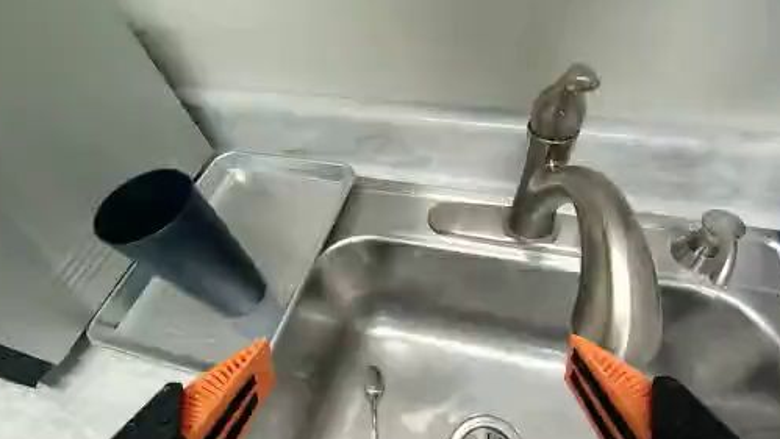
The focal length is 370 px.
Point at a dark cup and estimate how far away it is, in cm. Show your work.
Location: (185, 255)
Endpoints: (164, 278), (210, 205)
Size in the image = √((210 - 164)² + (278 - 205)²) = 86 px
Actual size ≈ 8.1 cm
Depth = focal length · actual size / size in the image = 370 · 8.1 / 86 = 34.8 cm
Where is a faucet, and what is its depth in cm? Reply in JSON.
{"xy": [618, 302], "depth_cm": 22.2}
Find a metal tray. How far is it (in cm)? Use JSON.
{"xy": [279, 203], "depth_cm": 54.9}
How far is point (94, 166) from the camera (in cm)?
41.3
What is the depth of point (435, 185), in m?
0.542
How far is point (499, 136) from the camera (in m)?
0.475
